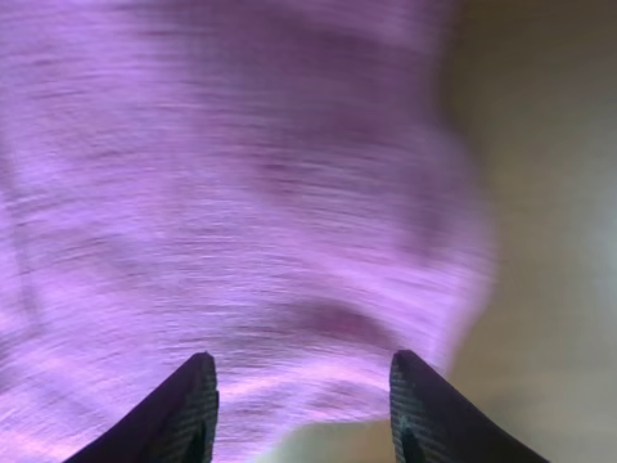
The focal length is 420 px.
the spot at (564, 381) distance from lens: 0.192 m
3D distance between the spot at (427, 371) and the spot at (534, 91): 0.092 m
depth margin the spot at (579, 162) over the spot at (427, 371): 0.055 m
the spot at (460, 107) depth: 0.126 m
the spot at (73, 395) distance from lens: 0.179 m
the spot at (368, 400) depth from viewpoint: 0.190 m
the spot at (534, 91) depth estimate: 0.125 m
